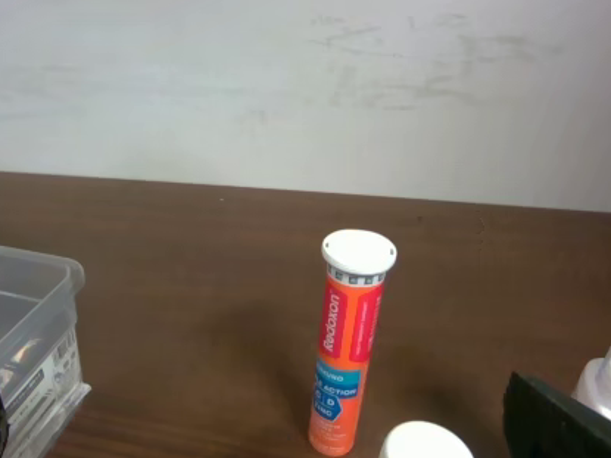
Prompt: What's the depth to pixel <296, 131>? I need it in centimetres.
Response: Pixel <296, 131> sits 58.3 centimetres from the camera.

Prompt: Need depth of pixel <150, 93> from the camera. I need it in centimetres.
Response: The estimated depth of pixel <150, 93> from the camera is 56.4 centimetres.

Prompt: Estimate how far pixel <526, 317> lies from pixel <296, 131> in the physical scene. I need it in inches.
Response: The 3D distance between pixel <296, 131> and pixel <526, 317> comes to 12.4 inches.

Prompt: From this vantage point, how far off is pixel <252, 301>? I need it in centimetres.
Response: Pixel <252, 301> appears at a camera distance of 40.9 centimetres.

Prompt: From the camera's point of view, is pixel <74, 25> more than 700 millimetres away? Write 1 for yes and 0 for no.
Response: 0

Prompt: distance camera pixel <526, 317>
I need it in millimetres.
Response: The camera sees pixel <526, 317> at a depth of 423 millimetres.

